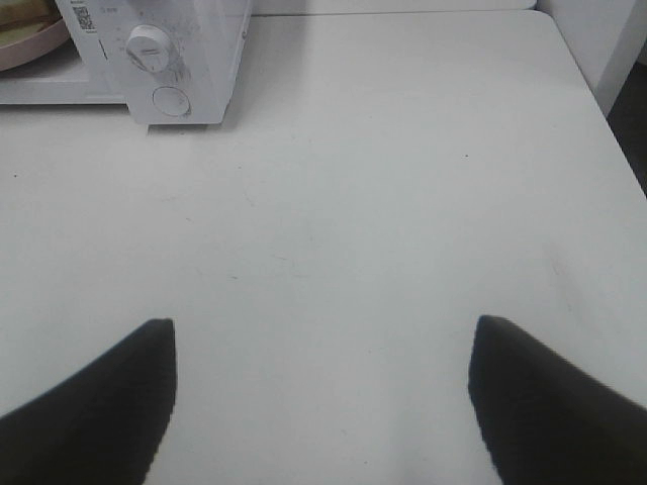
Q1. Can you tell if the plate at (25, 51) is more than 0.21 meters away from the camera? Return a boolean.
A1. true

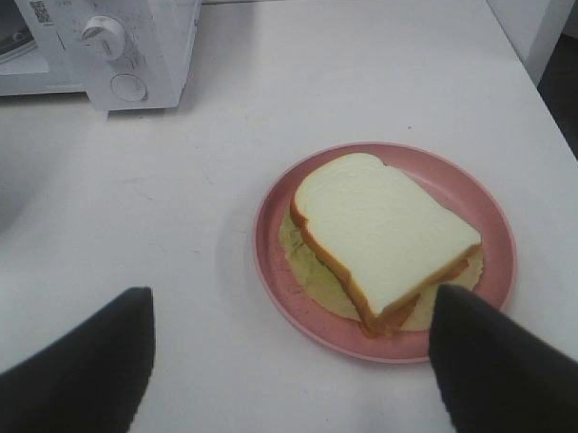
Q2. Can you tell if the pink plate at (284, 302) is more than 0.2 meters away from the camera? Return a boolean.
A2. true

